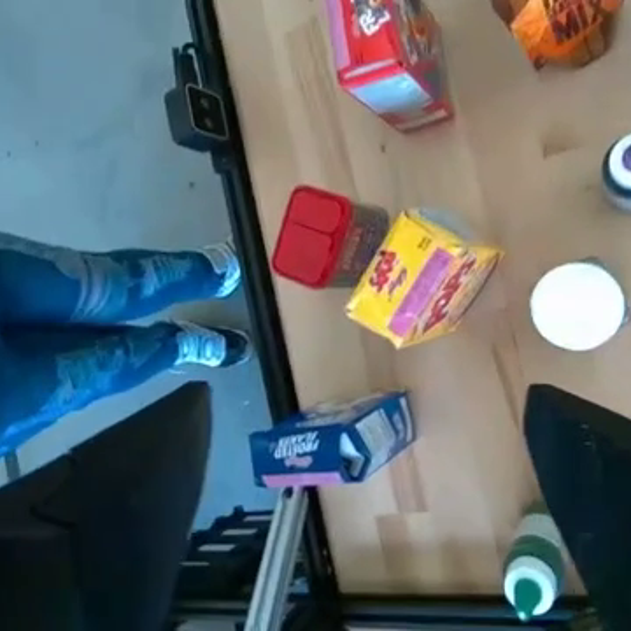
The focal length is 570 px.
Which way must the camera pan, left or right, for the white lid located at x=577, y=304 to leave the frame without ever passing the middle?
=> left
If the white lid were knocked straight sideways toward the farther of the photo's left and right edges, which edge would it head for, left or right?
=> left
